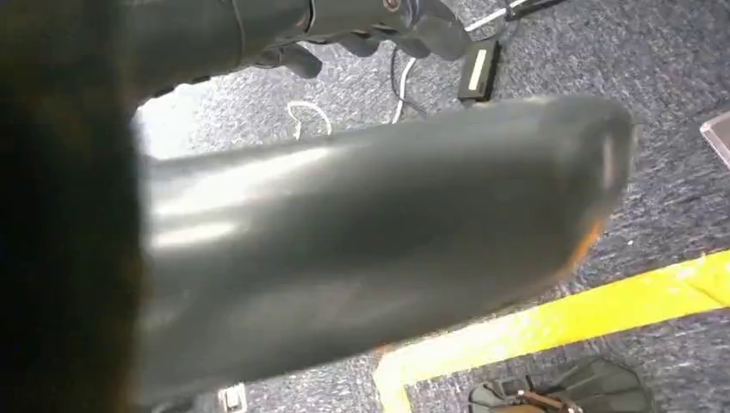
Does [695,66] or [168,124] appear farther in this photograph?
[168,124]

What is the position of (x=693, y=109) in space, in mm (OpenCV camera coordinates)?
(417, -128, 472)

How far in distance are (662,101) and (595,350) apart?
13.70 inches

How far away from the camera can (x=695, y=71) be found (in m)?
0.481

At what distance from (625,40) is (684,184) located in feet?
0.762

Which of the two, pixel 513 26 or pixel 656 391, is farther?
pixel 513 26

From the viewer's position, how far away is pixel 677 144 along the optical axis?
1.550ft

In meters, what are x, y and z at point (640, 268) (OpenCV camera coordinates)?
(0.346, 0.077, 0.469)

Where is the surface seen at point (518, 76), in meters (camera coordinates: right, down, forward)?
(0.251, -0.226, 0.626)

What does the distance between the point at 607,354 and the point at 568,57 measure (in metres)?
0.444

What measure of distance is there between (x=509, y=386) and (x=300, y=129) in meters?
0.739

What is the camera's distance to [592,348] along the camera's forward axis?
19.05 inches

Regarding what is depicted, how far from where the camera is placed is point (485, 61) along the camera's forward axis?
657 mm

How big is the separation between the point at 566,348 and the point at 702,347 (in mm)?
144

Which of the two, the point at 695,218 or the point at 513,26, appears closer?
the point at 695,218

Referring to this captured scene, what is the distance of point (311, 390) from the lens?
2.566 ft

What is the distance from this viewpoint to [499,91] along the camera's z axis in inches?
25.23

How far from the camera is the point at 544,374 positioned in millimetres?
510

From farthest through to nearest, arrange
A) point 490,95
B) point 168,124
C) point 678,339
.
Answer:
1. point 168,124
2. point 490,95
3. point 678,339

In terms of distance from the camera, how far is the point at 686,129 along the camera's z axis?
0.471 metres

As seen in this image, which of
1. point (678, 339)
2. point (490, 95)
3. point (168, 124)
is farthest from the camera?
point (168, 124)

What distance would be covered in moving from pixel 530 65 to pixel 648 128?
0.688 feet

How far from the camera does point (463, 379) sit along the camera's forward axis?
588 mm
